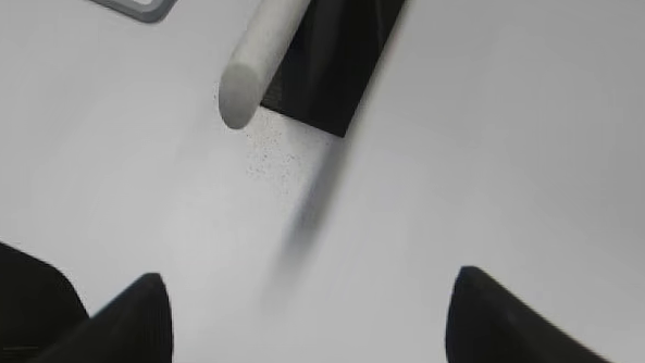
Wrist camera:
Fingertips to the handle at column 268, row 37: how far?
0.147 m
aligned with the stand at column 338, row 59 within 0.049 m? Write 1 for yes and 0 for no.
1
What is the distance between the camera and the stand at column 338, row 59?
0.391 m
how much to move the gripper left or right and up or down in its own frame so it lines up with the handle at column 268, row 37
left: 0.017 m, up: 0.042 m
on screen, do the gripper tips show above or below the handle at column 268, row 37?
below
